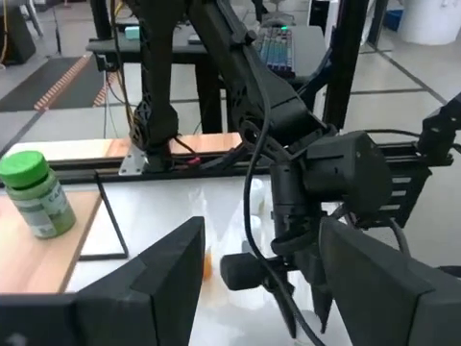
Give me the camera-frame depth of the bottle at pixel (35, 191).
0.323 metres
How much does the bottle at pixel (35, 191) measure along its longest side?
0.102 metres
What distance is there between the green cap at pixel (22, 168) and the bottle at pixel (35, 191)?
0.028 metres
